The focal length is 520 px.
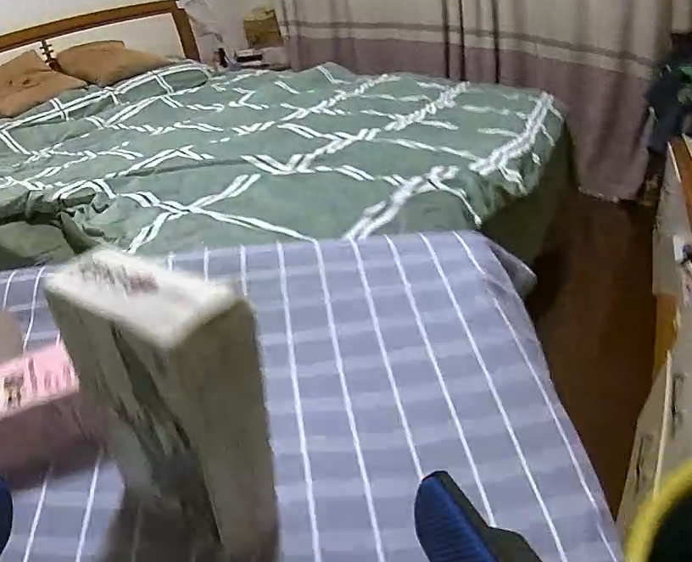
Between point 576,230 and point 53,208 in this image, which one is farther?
point 576,230

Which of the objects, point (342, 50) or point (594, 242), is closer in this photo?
point (594, 242)

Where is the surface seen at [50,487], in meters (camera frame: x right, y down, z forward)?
(-0.145, 0.104, 0.215)

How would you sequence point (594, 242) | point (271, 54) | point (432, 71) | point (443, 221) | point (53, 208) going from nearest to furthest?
1. point (443, 221)
2. point (53, 208)
3. point (594, 242)
4. point (432, 71)
5. point (271, 54)

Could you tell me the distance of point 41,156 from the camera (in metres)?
1.485

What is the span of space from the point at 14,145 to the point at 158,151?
0.719 metres

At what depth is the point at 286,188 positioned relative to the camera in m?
1.007

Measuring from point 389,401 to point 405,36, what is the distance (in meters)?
2.975

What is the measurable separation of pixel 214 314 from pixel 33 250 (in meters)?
1.068

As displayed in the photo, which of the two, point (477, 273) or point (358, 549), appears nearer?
point (358, 549)

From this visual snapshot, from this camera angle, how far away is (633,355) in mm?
1564

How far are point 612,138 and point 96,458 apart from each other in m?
2.850

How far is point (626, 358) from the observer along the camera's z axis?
155.8cm

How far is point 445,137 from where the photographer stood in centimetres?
132.7

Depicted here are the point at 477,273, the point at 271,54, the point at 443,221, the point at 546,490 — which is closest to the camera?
the point at 546,490

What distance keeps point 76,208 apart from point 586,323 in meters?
1.635

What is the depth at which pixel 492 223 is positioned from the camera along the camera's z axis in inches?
40.83

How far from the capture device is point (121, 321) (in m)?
0.139

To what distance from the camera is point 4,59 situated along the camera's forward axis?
6.149 ft

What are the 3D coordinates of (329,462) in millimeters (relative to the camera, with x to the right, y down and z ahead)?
(-6, 86, 240)

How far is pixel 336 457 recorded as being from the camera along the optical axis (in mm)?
242

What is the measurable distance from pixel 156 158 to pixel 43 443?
1.142 m

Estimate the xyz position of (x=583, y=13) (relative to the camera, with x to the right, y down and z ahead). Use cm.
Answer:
(132.3, -138.4, 226.1)
